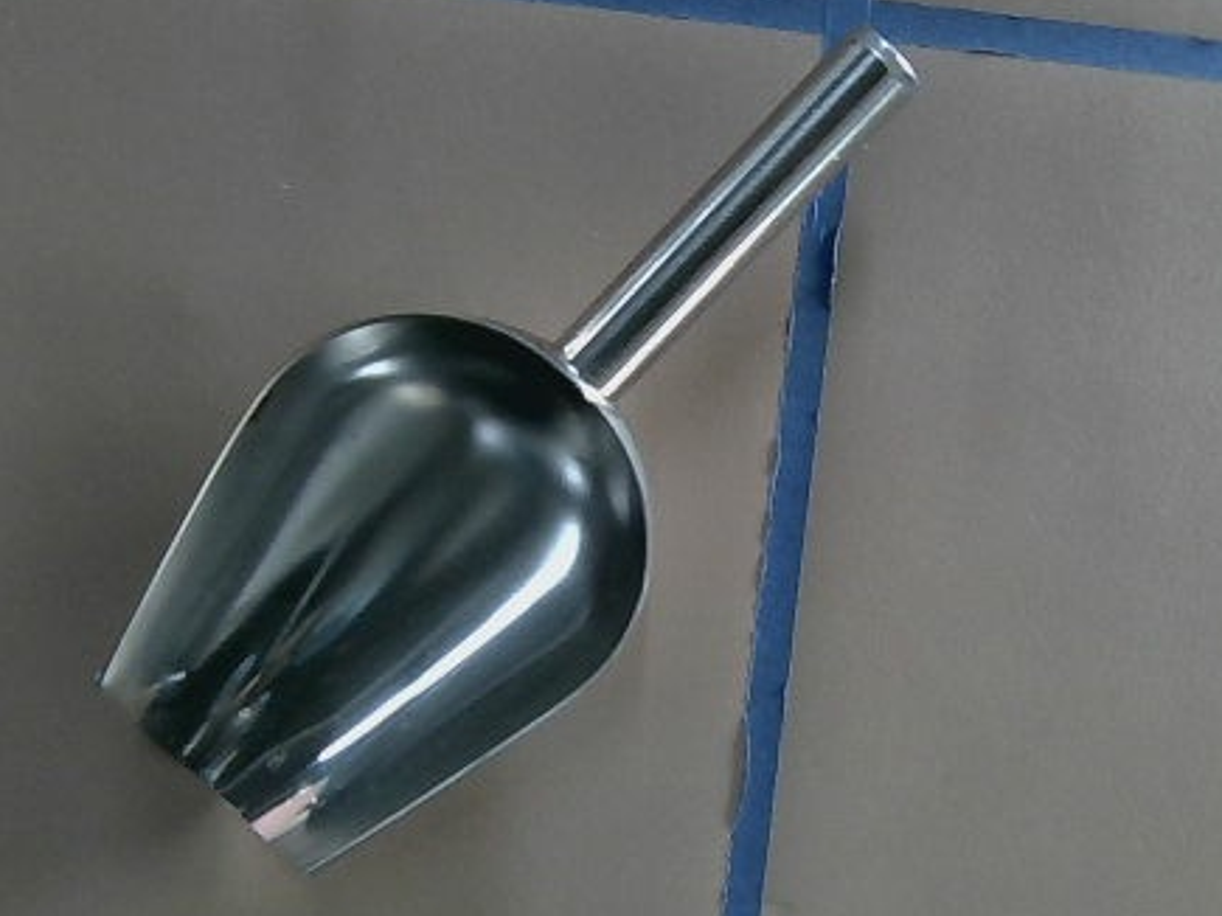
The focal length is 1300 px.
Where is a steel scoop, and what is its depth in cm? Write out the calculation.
Pixel: (386, 591)
Endpoints: (207, 782), (873, 35)
Apparent span = sqrt((873 - 207)^2 + (782 - 35)^2) = 1001 px
Real span: about 23.3 cm
Distance from the camera = focal length * real span / apparent span = 1300 * 23.3 / 1001 = 30.3 cm
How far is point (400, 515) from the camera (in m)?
0.296
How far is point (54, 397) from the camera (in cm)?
32.5
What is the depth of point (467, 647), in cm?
30.2
